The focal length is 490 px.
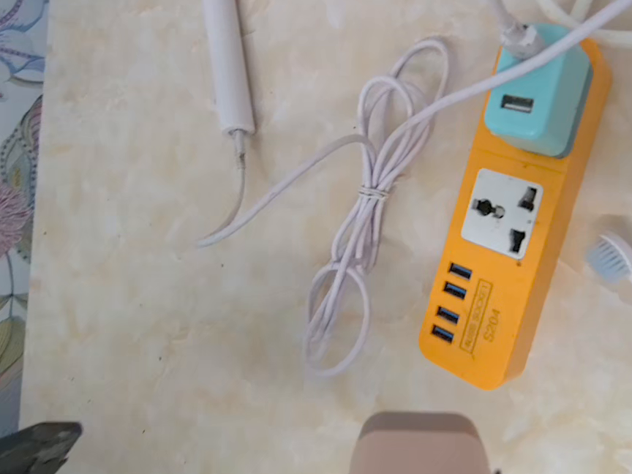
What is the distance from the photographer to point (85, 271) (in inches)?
21.41

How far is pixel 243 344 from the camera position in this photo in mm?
383

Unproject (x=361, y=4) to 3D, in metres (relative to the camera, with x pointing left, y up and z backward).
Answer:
(-0.032, 0.140, -0.319)

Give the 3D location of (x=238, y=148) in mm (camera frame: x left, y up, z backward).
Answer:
(51, 60, -378)

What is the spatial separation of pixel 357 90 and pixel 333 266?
0.355ft

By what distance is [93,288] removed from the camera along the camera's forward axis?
1.744 feet

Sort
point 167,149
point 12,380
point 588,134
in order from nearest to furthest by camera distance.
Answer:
1. point 588,134
2. point 167,149
3. point 12,380

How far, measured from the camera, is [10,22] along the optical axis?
663mm

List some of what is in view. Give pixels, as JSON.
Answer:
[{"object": "cable", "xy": [375, 174]}]

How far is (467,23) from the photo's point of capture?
267mm

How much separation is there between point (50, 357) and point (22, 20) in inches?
14.80

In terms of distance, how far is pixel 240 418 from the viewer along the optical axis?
382 millimetres

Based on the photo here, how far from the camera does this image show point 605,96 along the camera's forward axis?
209 mm

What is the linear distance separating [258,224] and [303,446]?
0.488 feet

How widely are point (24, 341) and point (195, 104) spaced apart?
0.362 m

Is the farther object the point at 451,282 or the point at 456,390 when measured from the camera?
the point at 456,390

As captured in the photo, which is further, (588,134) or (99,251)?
(99,251)

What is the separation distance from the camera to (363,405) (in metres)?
0.307
